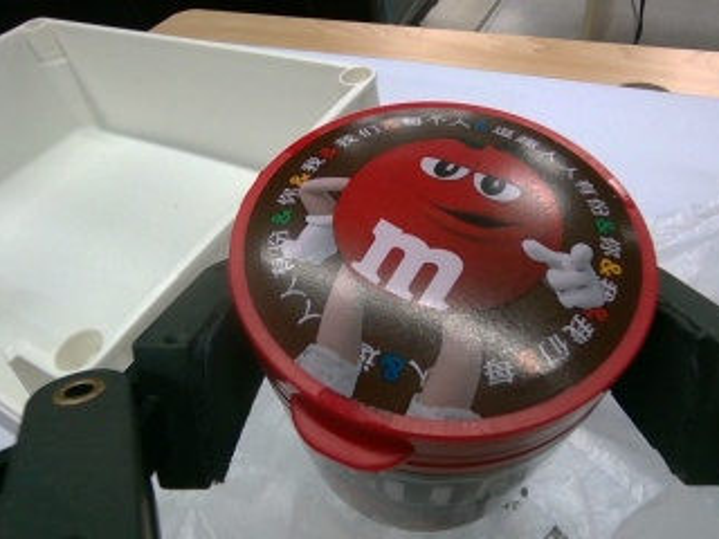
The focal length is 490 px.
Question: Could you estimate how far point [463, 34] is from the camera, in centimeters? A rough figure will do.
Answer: Maybe 46 cm.

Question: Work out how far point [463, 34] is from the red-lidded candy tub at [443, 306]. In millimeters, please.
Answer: They're about 461 mm apart.

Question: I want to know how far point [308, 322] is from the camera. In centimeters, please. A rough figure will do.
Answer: Its depth is about 7 cm.

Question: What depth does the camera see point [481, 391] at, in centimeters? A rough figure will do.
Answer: Looks like 6 cm.

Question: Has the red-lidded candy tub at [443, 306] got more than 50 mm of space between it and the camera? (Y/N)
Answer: Y

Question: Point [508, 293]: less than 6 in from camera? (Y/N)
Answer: Y

